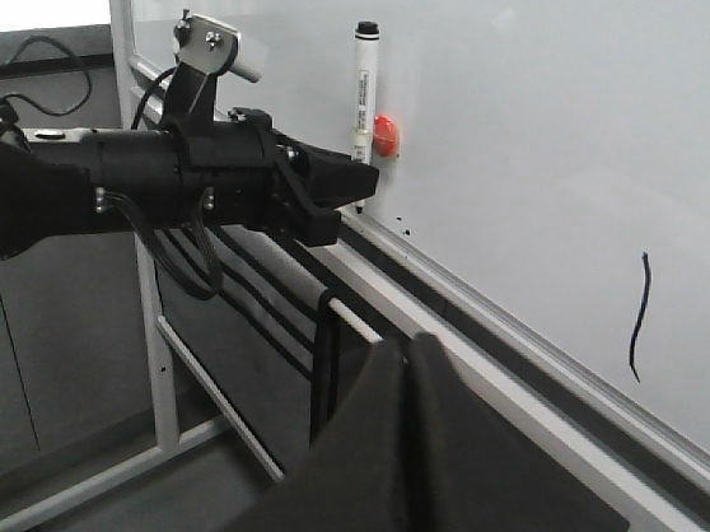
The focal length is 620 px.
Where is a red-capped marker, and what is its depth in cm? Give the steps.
Location: (386, 130)
Opposite edges: (386, 116), (386, 157)
Apparent size = 157 − 116 = 41 px
True size ≈ 2.8 cm
Distance = focal length × true size / apparent size = 620 × 2.8 / 41 = 42.3 cm
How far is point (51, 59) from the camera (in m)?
0.74
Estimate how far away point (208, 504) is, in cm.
109.6
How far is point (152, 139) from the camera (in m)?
0.33
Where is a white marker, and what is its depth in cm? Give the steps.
Location: (365, 29)
Opposite edges: (363, 162), (367, 22)
Apparent size = √((367 − 363)² + (162 − 22)²) = 140 px
True size ≈ 9.3 cm
Distance = focal length × true size / apparent size = 620 × 9.3 / 140 = 41.2 cm
